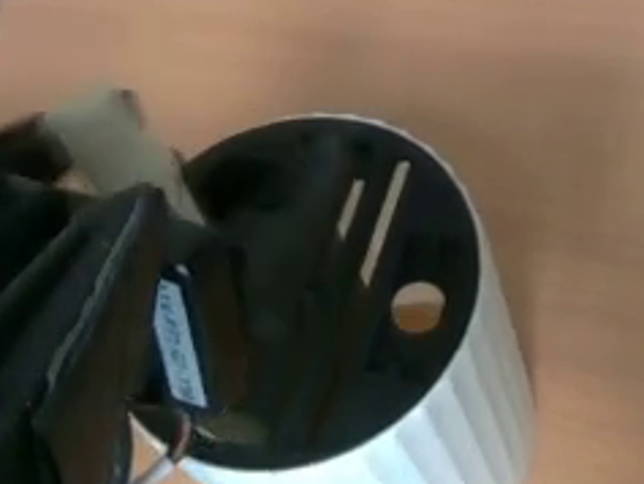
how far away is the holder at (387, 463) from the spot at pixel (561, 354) The distance is about 21.6cm.
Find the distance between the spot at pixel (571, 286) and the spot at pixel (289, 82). Best guess: 28.0cm.
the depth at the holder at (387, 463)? Its depth is about 32.6cm.
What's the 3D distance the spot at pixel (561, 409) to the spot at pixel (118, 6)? Around 52.3cm.
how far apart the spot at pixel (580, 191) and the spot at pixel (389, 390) Roughly 29.7cm.
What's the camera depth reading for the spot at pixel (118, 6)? It's about 79.1cm away.
